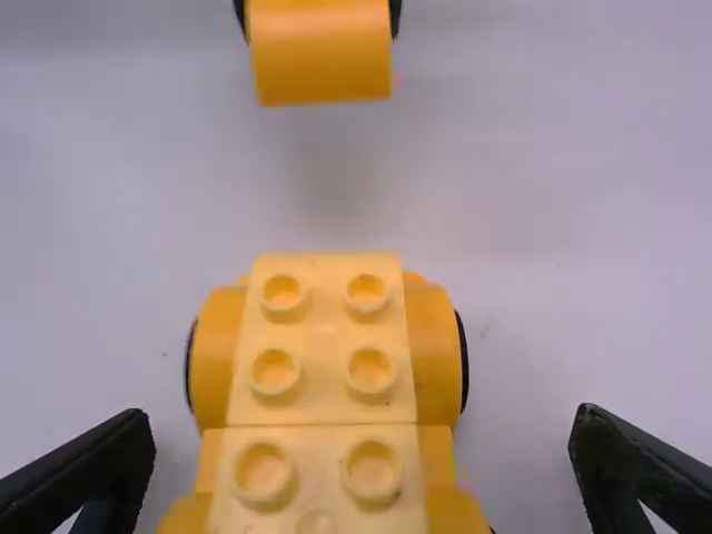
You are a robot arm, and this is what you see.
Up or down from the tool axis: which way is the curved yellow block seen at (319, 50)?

up

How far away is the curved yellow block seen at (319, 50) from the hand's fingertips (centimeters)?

8.8 cm

